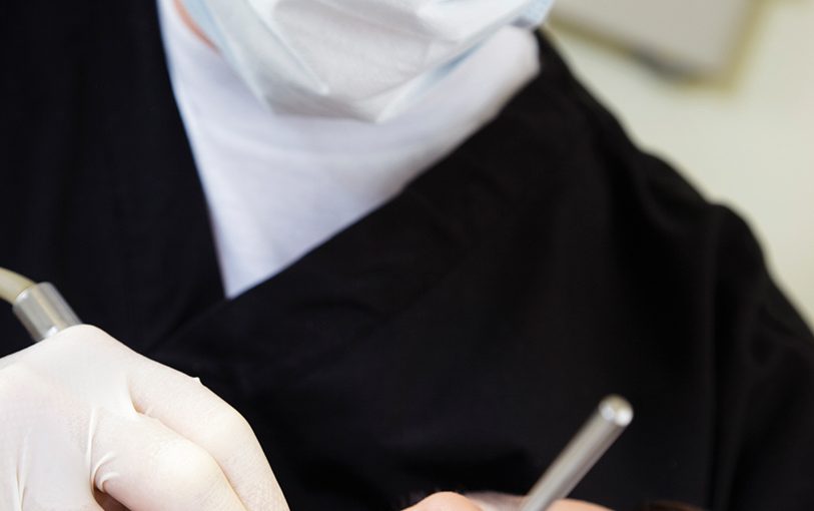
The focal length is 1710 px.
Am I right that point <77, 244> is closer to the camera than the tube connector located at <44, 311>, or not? Nope.
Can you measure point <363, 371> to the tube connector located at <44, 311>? Roughly 16.1 cm.
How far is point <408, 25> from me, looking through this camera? Roughly 63.7 cm.
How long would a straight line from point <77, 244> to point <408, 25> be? Roughly 17.0 cm.
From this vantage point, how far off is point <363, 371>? Roughly 69.2 cm.
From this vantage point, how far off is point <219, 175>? Roughly 73.7 cm.
